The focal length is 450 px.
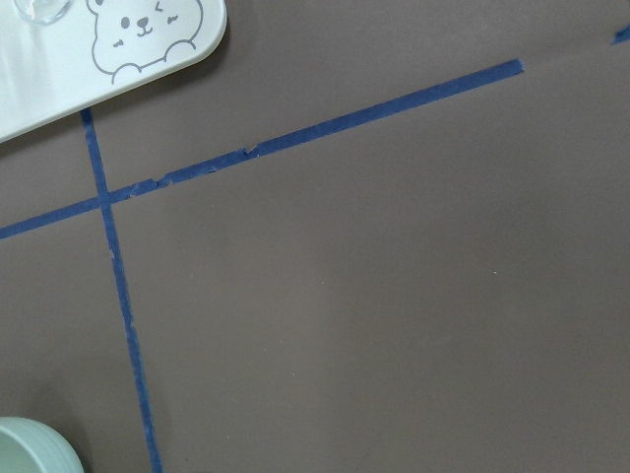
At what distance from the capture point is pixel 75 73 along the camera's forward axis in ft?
1.243

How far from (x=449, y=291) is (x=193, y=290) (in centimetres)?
18.9

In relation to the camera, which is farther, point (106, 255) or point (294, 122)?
point (106, 255)

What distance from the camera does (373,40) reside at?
316 mm

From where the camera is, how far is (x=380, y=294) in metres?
0.313

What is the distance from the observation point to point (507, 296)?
0.956 ft

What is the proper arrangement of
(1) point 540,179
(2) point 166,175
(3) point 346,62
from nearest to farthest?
(1) point 540,179 → (3) point 346,62 → (2) point 166,175

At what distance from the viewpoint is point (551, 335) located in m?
0.284

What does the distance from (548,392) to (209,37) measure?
339 millimetres

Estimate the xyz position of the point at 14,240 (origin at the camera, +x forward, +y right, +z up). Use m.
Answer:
(0.397, -0.264, -0.005)

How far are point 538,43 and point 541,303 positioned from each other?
164 mm

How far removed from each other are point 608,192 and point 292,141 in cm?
20.7

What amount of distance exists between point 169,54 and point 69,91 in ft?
0.321

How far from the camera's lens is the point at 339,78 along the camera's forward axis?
32.2cm

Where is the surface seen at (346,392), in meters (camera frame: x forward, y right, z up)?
(0.318, 0.021, -0.110)

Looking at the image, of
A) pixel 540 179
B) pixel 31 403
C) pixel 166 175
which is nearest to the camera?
pixel 540 179

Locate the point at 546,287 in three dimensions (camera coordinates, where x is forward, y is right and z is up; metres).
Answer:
(0.285, 0.145, -0.033)

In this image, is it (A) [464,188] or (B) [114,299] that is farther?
(B) [114,299]

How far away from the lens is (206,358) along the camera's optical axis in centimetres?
34.7

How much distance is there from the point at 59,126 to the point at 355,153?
257mm

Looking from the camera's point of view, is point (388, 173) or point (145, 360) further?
point (145, 360)

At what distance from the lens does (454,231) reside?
301 mm

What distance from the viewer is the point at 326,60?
1.067 ft
